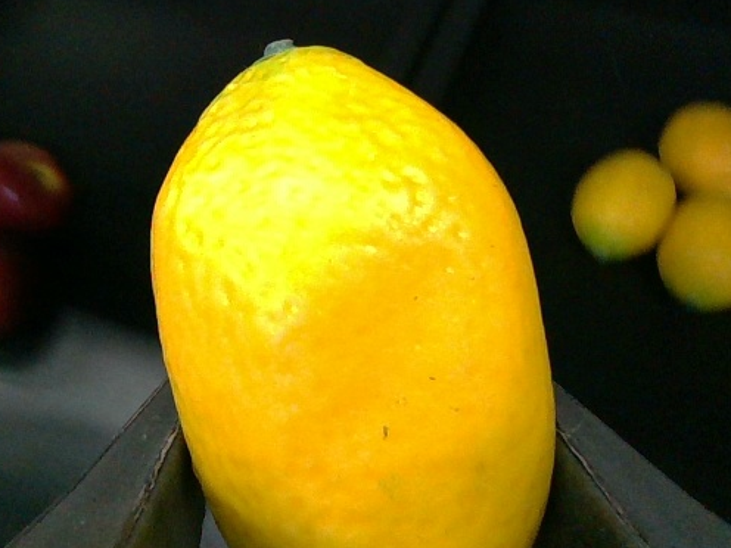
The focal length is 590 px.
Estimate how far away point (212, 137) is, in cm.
7.7
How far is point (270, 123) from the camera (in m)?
0.073
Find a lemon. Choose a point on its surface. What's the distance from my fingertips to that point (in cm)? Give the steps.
Where the fingertips would meet: pixel (356, 370), depth: about 10.0 cm
Lemon: pixel (354, 321), depth: about 6.4 cm
Forward = object depth - fingertip depth = 6.4 - 10.0 = -3.6 cm
Right of the fingertips: about -0.3 cm
Down from the fingertips: about -1.3 cm
Distance = sqrt(forward^2 + right^2 + down^2) = sqrt((-3.6)^2 + (-0.3)^2 + (-1.3)^2) = 3.8 cm
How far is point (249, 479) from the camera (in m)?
0.067
